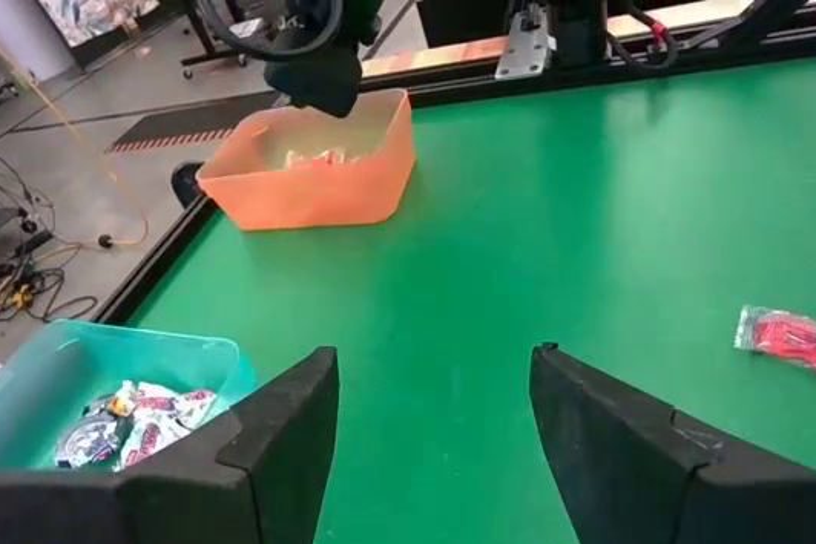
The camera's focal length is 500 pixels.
the teal bin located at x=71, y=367 left/right from fingers = 24 cm to the left
the teal bin forward distance from tips along the gripper's axis = 22 cm
Vertical fingertip aim correction toward the teal bin (wrist cam) = down
